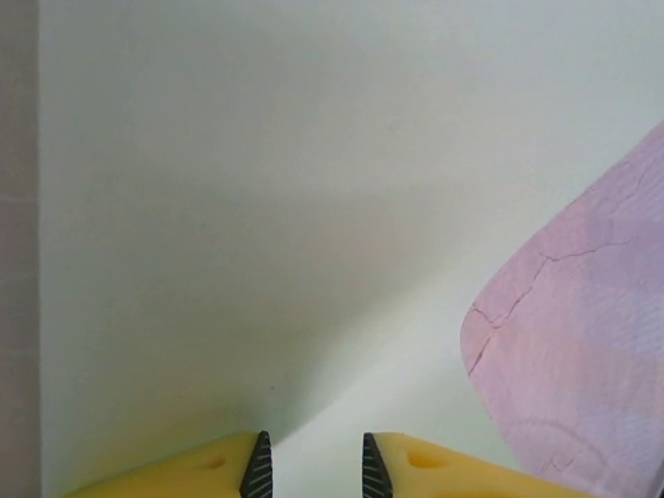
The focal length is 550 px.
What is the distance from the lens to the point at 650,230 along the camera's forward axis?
0.264m

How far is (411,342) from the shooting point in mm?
129

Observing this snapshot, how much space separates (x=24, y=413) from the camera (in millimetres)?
66

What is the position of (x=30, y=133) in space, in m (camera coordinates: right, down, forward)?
(-0.035, -0.013, 0.061)

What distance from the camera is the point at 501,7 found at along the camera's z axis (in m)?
0.135

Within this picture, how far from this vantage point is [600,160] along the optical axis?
0.658ft

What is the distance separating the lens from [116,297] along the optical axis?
7.2 centimetres

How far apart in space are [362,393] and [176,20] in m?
0.081

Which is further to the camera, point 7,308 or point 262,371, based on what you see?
point 262,371

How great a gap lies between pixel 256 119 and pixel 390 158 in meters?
0.036

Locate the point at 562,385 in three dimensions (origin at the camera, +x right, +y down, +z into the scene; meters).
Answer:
(0.087, 0.051, 0.208)

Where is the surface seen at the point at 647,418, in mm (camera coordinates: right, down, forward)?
(186, 100, 326)

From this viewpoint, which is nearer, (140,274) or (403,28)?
(140,274)

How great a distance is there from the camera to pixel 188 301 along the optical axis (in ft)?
0.265

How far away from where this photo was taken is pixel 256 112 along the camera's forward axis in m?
0.085

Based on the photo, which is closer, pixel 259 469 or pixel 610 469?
pixel 259 469

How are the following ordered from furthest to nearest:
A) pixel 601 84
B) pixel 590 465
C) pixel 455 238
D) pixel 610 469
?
pixel 610 469
pixel 590 465
pixel 601 84
pixel 455 238

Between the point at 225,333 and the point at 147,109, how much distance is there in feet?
0.119

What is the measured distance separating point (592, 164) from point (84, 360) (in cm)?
18.1

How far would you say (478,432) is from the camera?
0.532 ft

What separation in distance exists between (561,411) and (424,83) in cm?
15.2

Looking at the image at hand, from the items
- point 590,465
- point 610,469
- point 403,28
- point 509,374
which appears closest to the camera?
point 403,28
